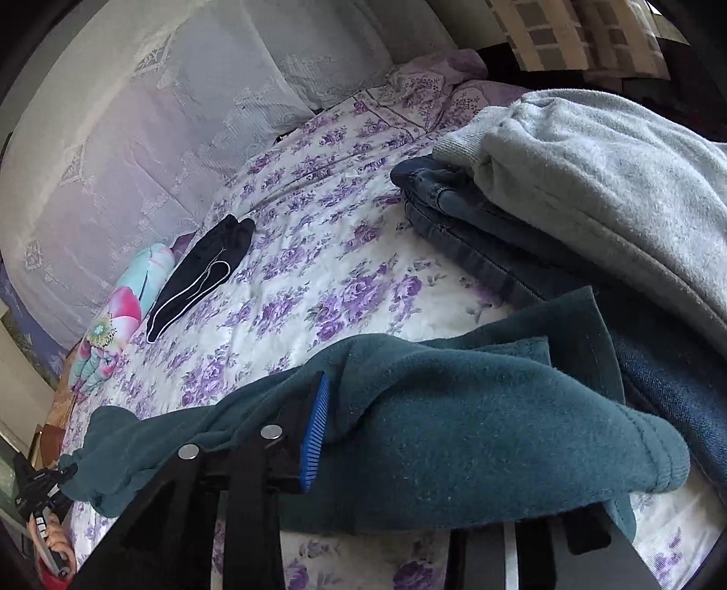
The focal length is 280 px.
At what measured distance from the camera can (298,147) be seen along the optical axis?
560mm

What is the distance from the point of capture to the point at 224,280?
0.400m

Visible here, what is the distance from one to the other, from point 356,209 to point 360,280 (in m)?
0.153

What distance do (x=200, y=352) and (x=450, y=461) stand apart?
0.288 m

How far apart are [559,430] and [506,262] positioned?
99 mm

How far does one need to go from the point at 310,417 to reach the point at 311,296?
162 mm

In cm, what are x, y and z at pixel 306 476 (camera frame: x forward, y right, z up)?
(6.0, -1.5, -4.6)

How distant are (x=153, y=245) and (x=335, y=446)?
902 mm

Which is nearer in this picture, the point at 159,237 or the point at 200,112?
the point at 200,112

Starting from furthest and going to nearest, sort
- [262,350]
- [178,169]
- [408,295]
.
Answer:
[178,169], [262,350], [408,295]

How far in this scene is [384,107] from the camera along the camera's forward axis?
53.3cm

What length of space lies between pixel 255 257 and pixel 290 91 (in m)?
0.446

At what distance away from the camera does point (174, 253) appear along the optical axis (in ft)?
2.429

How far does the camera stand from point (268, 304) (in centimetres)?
26.7

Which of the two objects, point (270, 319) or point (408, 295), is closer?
point (408, 295)

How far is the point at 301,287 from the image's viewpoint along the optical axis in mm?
258

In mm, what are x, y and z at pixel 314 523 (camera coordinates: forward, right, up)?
(90, -22, -98)

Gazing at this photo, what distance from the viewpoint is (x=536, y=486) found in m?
0.047

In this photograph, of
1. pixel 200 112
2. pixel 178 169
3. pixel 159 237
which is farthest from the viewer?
pixel 159 237

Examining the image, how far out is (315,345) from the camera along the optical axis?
7.38 inches

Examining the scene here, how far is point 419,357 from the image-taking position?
0.100 metres

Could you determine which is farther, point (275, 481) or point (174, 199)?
point (174, 199)

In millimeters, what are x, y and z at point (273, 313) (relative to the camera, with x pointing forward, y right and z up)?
(252, -84, -17)
